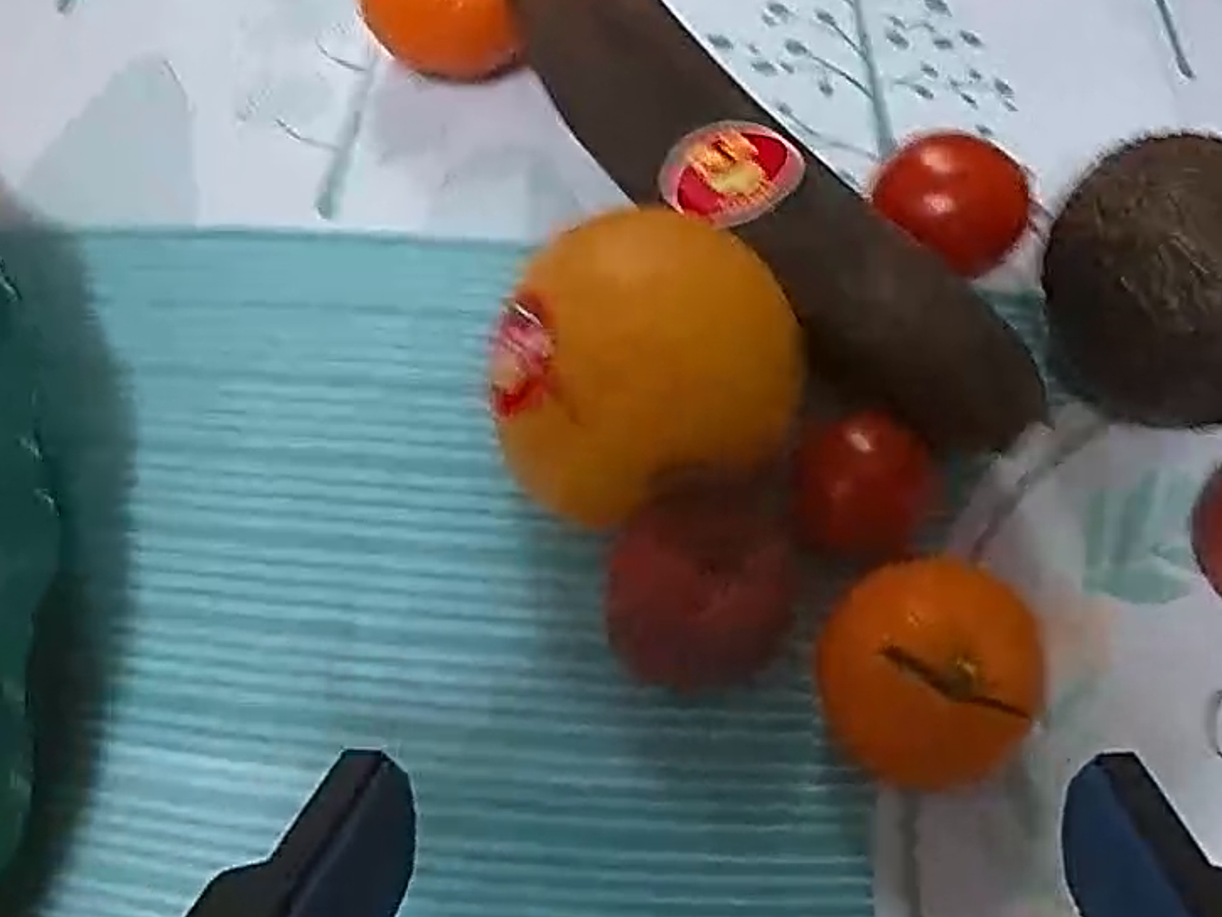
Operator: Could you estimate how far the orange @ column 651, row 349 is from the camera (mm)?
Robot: Close to 156 mm.
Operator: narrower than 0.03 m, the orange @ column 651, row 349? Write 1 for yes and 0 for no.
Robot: 0
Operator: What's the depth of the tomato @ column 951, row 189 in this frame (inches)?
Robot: Maybe 8.0 in.
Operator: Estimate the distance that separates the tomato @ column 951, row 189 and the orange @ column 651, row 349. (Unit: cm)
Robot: 8.5 cm or so.
